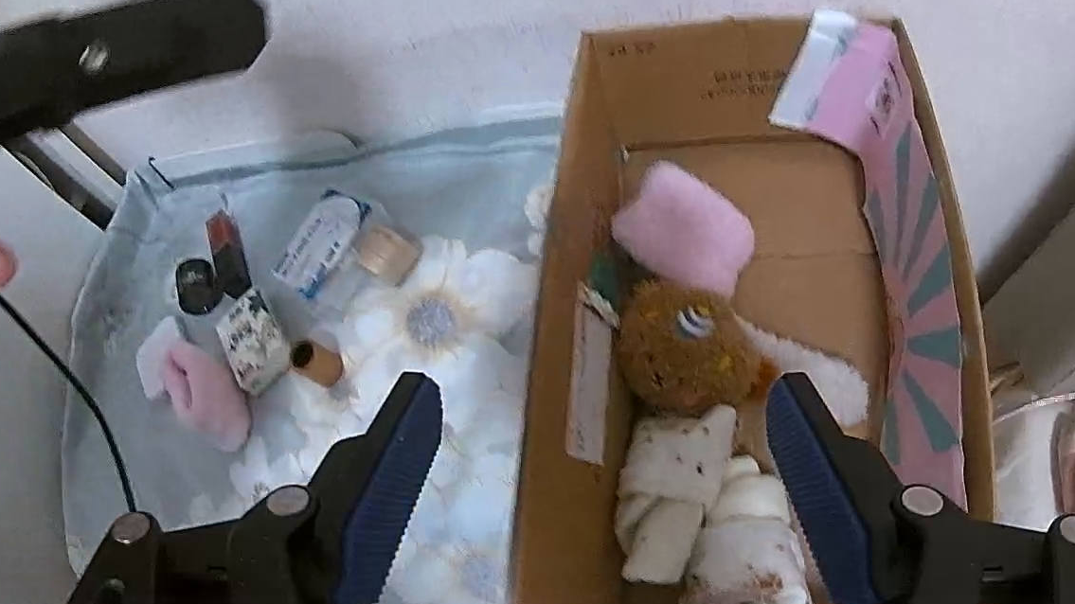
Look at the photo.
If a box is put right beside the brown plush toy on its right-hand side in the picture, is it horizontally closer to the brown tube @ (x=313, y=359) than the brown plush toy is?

no

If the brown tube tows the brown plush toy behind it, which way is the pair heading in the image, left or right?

left

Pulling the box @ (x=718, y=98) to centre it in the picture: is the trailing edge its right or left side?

right

